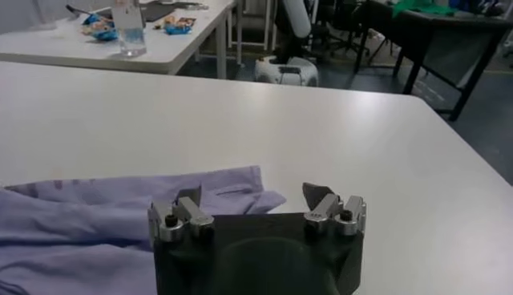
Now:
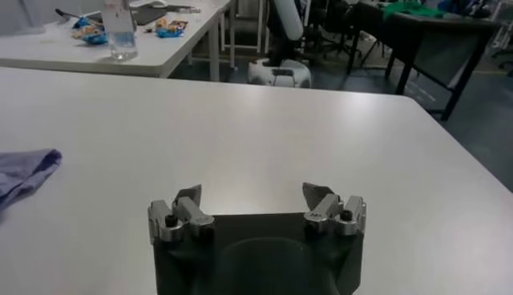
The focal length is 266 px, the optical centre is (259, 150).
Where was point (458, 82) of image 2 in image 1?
[468, 82]
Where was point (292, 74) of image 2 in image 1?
[299, 72]
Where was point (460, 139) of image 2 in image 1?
[469, 139]
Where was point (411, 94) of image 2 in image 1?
[419, 94]
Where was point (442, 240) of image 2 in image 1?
[449, 241]
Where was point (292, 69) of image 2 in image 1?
[299, 67]
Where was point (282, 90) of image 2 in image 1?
[288, 89]
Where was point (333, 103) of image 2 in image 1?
[339, 101]
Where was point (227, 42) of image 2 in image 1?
[234, 39]
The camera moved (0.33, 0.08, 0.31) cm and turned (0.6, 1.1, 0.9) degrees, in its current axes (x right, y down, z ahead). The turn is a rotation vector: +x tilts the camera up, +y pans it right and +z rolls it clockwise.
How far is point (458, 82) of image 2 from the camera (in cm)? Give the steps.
In image 1: (468, 82)
Lens distortion: small
Without the rotation = (468, 82) rotated by (-0.6, -1.1, -0.9) degrees = (458, 83)
Parallax in y = 83 − 82 = 1 px, too small to triangulate
Estimated depth ≈ 209.3 cm
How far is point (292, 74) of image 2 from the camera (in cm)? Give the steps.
In image 1: (299, 72)
Lens distortion: small
Without the rotation = (299, 72) rotated by (-0.6, -1.1, -0.9) degrees = (292, 75)
Parallax in y = 75 − 74 = 1 px, too small to triangulate
Estimated depth ≈ 226.8 cm
